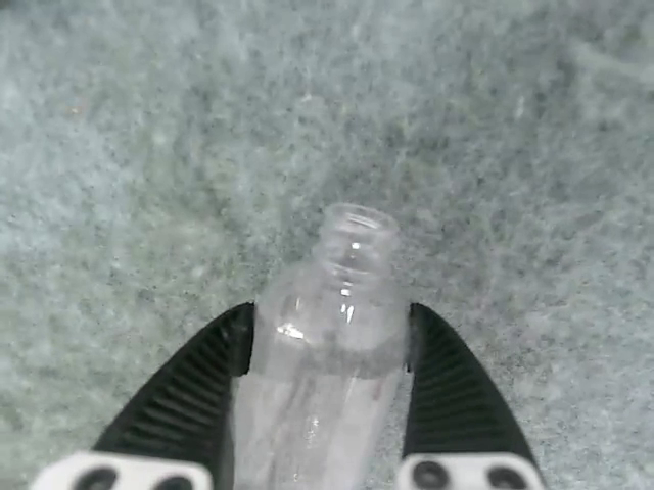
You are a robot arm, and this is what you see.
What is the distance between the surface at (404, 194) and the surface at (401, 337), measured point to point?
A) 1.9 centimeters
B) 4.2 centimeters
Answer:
B
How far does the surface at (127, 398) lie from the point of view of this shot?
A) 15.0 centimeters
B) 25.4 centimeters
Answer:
A
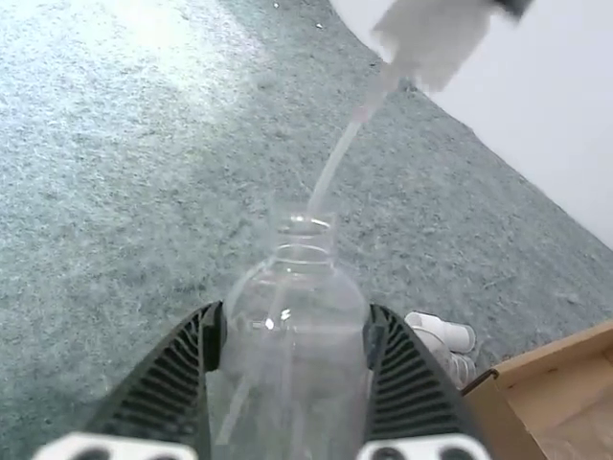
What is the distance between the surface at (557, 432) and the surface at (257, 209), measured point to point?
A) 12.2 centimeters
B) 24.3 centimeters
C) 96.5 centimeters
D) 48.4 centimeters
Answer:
B
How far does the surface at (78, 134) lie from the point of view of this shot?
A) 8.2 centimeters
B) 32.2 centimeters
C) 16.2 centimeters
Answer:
B
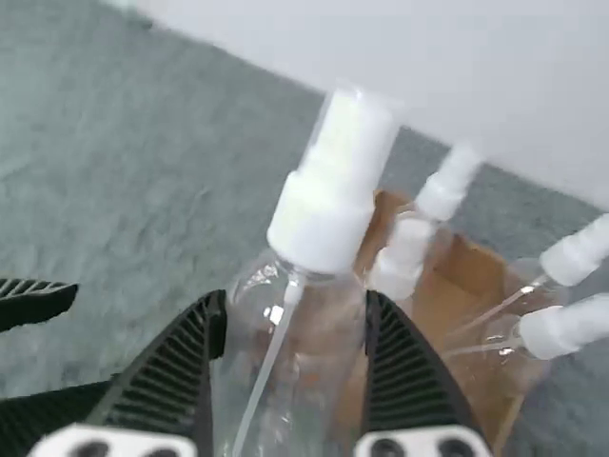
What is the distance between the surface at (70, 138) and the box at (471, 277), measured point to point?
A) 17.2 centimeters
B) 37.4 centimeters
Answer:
B
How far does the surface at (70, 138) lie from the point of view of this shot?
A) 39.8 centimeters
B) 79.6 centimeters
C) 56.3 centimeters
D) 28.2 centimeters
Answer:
A
